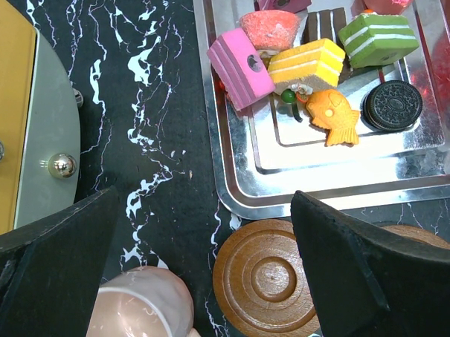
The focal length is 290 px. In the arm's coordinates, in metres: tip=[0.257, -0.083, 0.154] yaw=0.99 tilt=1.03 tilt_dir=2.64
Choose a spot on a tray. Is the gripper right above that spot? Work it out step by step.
Tray: pixel (331, 176)
Where the gripper would land: (223, 202)
Error right in the image: about 0.101 m
Error up in the image: about 0.025 m
Image right, in the arm's axes = (cos(yaw), sin(yaw)) = (cos(0.99), sin(0.99)) = (0.549, 0.836)
Image up, in the arm's axes = (-sin(yaw), cos(yaw)) = (-0.836, 0.549)
Move = error right * image right + error up * image up = 0.101 * (0.549, 0.836) + 0.025 * (-0.836, 0.549) = (0.035, 0.098) m
New position = tip + move = (0.257, -0.083) + (0.035, 0.098) = (0.292, 0.015) m
Distance to move = sqrt(0.035^2 + 0.098^2) = 0.104 m
Lined up (within 0.02 m)? 0.104 >= 0.02, so no
